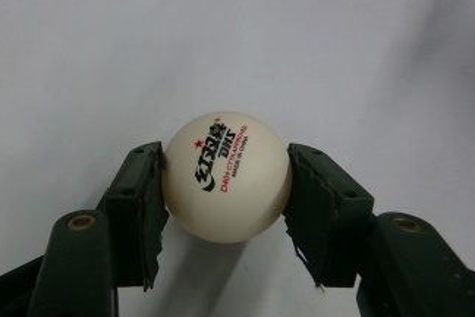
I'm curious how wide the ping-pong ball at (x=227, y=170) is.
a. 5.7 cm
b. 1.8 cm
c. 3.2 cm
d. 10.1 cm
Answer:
c.
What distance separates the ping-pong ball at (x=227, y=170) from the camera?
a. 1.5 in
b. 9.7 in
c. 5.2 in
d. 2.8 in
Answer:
d.
